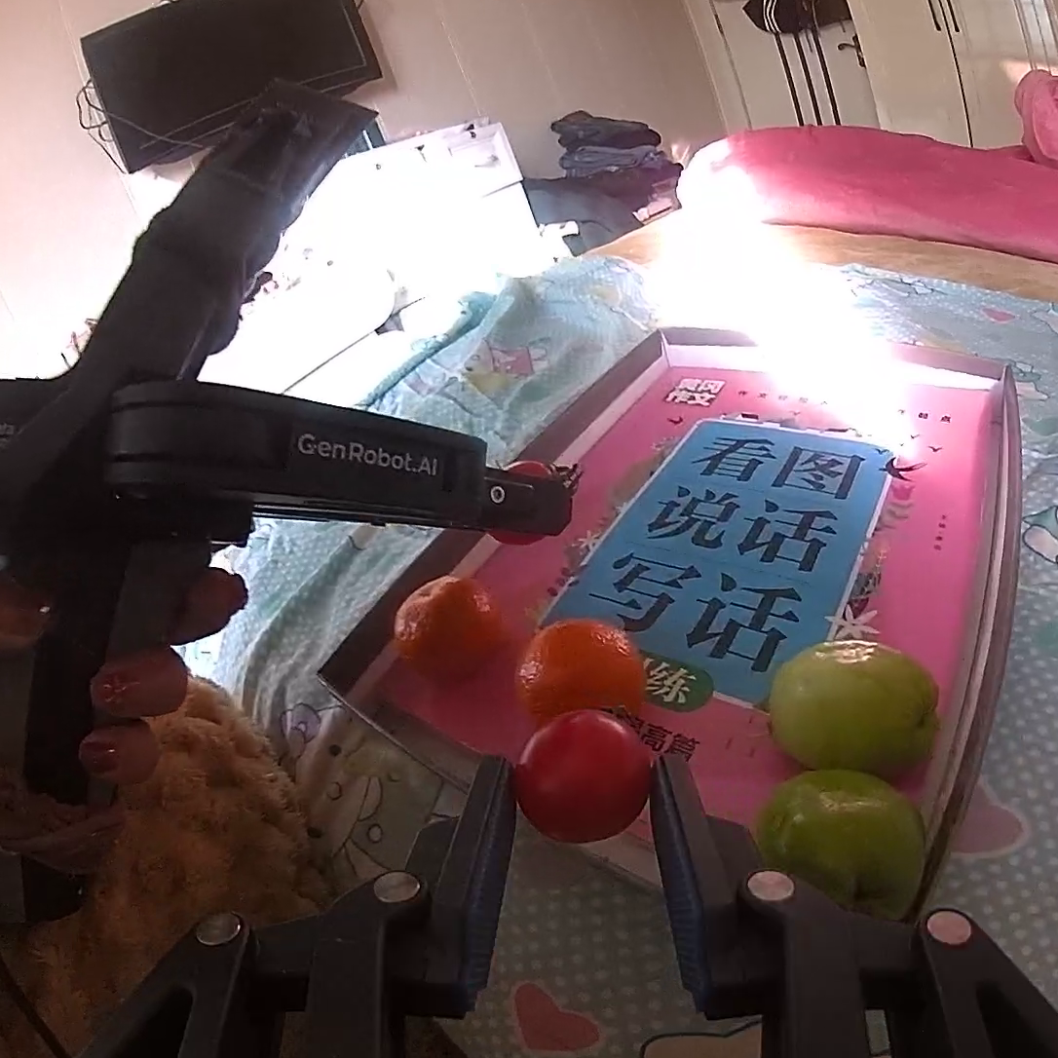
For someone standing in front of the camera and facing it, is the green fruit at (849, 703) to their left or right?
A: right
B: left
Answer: B
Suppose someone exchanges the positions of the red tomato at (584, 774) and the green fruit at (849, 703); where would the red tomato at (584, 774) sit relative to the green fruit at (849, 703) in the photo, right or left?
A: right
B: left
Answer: A
